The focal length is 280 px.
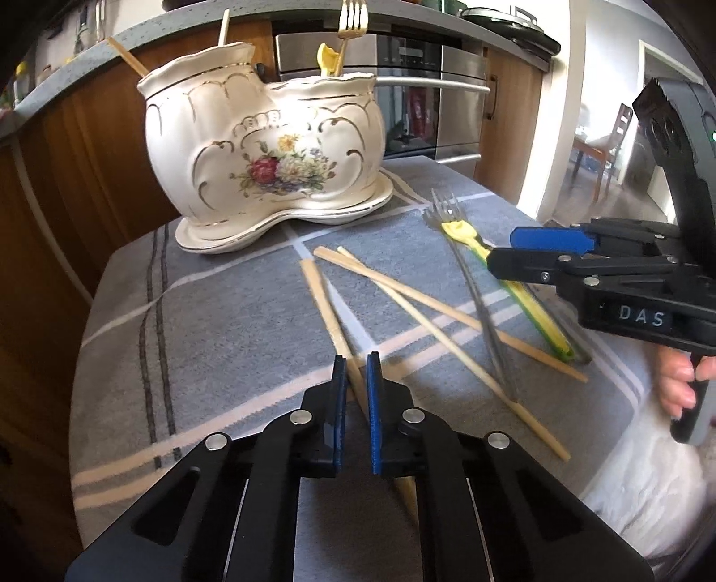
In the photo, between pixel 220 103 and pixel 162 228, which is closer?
pixel 220 103

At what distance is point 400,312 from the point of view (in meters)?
0.15

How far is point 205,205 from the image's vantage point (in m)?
0.15

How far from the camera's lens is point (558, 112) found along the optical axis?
67.2 centimetres

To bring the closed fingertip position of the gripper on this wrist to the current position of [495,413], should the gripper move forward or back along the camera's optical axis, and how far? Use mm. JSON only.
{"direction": "back", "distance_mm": 21}

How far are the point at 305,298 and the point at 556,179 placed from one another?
132.9cm

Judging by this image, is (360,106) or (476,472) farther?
(360,106)

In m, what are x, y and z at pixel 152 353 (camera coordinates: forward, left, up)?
(0.135, 0.129, -0.036)

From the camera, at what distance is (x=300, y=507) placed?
0.09m

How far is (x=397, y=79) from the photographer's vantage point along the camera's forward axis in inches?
15.70

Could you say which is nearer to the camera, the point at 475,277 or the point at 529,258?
the point at 529,258

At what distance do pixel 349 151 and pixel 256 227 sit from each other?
8.2 cm

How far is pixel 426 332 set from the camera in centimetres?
14.4

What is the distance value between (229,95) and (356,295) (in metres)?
0.15

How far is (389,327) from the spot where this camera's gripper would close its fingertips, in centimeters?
3.0

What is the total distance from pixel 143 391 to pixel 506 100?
40.98 inches

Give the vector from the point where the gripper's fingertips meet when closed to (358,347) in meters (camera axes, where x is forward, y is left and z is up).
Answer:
(0.010, 0.000, 0.008)

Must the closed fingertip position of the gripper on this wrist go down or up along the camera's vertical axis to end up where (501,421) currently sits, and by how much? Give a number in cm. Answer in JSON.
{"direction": "down", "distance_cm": 2.4}

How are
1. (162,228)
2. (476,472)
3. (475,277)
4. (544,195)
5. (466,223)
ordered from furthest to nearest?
(544,195), (162,228), (466,223), (475,277), (476,472)

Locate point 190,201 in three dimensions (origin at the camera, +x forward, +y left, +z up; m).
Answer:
(0.149, 0.110, 0.062)

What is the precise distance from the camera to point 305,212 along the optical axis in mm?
191

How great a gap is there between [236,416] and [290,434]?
0.206 ft

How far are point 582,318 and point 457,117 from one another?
0.72m

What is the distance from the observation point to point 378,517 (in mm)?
82

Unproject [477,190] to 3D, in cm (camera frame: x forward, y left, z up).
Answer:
(26.4, -12.9, 11.5)

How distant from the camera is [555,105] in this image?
663mm

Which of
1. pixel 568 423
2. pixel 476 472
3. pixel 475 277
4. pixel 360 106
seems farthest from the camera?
pixel 475 277
